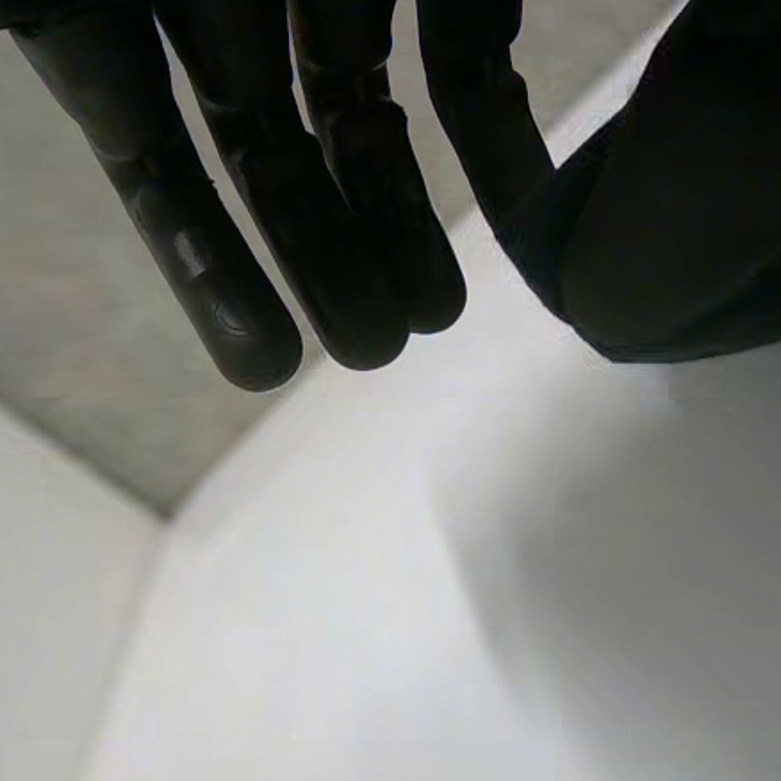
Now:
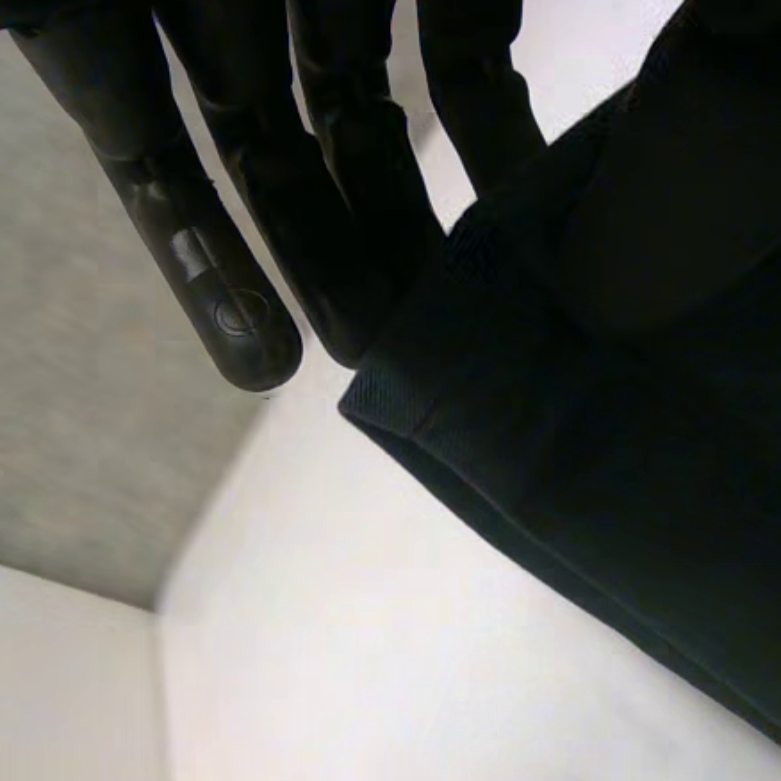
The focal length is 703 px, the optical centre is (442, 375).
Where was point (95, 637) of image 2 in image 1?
[80, 529]
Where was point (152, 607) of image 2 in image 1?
[167, 515]
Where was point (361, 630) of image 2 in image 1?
[409, 640]
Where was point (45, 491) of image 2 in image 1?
[78, 336]
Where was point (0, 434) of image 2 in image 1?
[42, 250]
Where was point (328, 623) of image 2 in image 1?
[361, 608]
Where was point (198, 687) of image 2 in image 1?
[170, 635]
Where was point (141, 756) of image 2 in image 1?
[69, 705]
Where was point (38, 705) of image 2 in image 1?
out of view
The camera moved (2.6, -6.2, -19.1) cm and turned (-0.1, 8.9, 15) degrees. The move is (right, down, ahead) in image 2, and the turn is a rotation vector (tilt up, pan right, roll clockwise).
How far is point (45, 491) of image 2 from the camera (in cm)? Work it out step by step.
In image 1: (78, 336)
Lens distortion: small
Corrected for the turn = (78, 336) rotated by (0.1, -8.9, -15) degrees = (-70, 451)
Parallax in x = -70 - 45 = -115 px
Pixels from centre = -70 - 442 = -512 px
Depth = (focal length · move right - pixels from centre · move ahead) / parallax = (703 · 2.6 - (-512) · (-19.1)) / (-115) = (1827.8 - 9779.2) / (-115) = -7951.4 / (-115) = 69.1 cm
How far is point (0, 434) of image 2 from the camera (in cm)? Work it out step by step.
In image 1: (42, 250)
Lens distortion: small
Corrected for the turn = (42, 250) rotated by (0.1, -8.9, -15) degrees = (-139, 370)
Parallax in x = -139 - 0 = -139 px
Pixels from centre = -139 - 442 = -581 px
Depth = (focal length · move right - pixels from centre · move ahead) / parallax = (703 · 2.6 - (-581) · (-19.1)) / (-139) = (1827.8 - 11097.1) / (-139) = -9269.3 / (-139) = 66.7 cm
